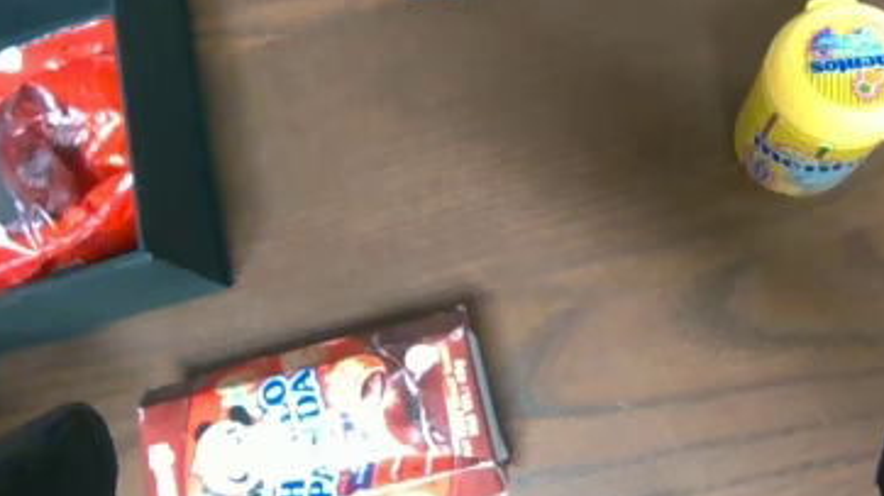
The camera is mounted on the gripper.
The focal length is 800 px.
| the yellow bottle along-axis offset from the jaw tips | 20.7 centimeters. |
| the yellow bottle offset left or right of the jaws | 12.5 centimeters right. |
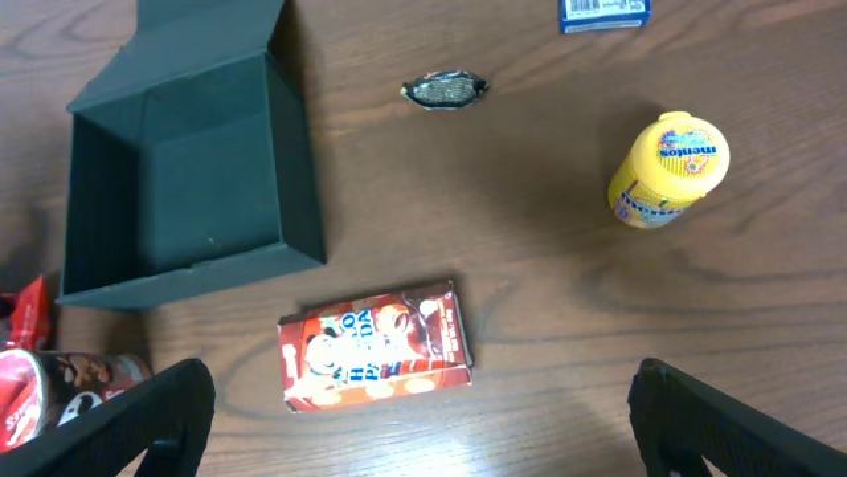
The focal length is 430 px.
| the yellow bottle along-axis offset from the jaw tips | 19.4 centimeters. |
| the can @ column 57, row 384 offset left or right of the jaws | 26.1 centimeters left. |
